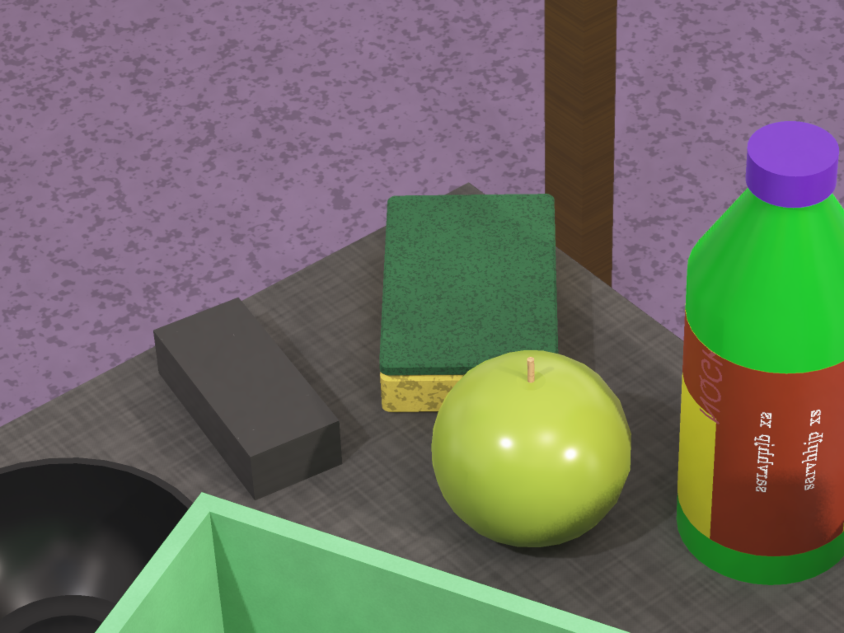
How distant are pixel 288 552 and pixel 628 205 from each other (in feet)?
5.223

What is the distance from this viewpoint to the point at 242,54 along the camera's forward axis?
258.7 cm

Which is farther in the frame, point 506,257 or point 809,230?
point 506,257

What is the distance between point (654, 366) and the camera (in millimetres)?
1052

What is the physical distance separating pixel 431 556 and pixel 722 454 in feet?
0.393

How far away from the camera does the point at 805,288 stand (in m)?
0.879

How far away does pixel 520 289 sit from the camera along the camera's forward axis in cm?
105.0

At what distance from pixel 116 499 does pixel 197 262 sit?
1.401m

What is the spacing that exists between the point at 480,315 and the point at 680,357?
8.3 cm

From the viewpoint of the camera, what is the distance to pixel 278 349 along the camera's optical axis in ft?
3.387

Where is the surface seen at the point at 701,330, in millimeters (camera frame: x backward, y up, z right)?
(-903, -5, 95)

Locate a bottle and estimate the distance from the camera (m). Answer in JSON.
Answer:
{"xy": [767, 369], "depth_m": 0.893}

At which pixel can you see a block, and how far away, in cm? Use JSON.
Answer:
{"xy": [248, 398], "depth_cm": 101.2}

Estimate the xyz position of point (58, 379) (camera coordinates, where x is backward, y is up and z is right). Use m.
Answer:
(-2.239, -0.053, -0.306)

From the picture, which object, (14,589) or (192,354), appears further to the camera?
(192,354)

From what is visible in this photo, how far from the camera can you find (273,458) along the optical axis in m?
0.994

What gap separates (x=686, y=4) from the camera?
2627 millimetres

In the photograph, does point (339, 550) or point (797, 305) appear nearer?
point (339, 550)

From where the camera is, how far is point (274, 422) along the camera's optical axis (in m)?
1.001
